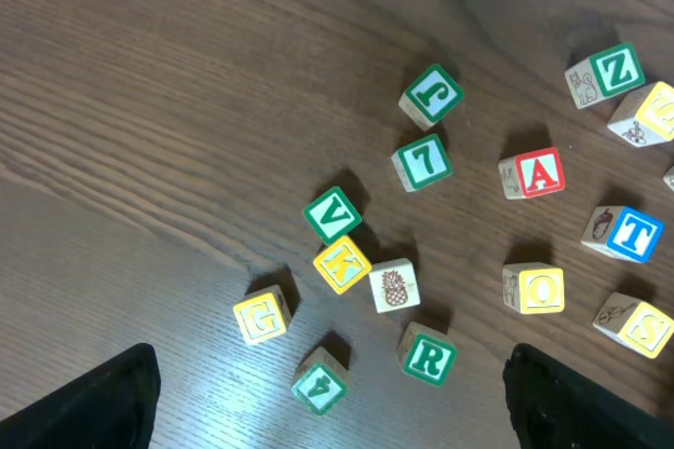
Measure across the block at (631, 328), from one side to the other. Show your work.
True size ≈ 3.2 cm
Edge pixels: (623, 344), (647, 303)
Size in the image = √((647 − 623)² + (344 − 303)²) = 48 px
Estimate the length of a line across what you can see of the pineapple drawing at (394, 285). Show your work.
True size ≈ 2.4 cm
Edge pixels: (392, 270), (397, 305)
Size in the image = √((397 − 392)² + (305 − 270)²) = 35 px
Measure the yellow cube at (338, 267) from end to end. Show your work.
True size ≈ 3.1 cm
Edge pixels: (324, 279), (359, 251)
Size in the image = √((359 − 324)² + (279 − 251)²) = 45 px
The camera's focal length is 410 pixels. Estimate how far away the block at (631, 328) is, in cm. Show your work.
Depth = focal length × true size / size in the image = 410 × 3.2 / 48 = 27.3 cm
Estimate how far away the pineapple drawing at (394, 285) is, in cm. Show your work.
Depth = focal length × true size / size in the image = 410 × 2.4 / 35 = 28.1 cm
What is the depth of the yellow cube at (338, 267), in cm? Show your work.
Depth = focal length × true size / size in the image = 410 × 3.1 / 45 = 28.2 cm
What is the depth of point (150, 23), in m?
0.31
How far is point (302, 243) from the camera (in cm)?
30.8
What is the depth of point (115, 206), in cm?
31.1
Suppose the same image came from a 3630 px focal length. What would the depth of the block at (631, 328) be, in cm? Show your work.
Depth = focal length × true size / size in the image = 3630 × 3.2 / 48 = 242.0 cm
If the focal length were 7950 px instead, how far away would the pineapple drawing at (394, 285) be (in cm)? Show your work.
Depth = focal length × true size / size in the image = 7950 × 2.4 / 35 = 545.1 cm
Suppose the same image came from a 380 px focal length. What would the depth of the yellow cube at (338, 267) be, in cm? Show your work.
Depth = focal length × true size / size in the image = 380 × 3.1 / 45 = 26.2 cm
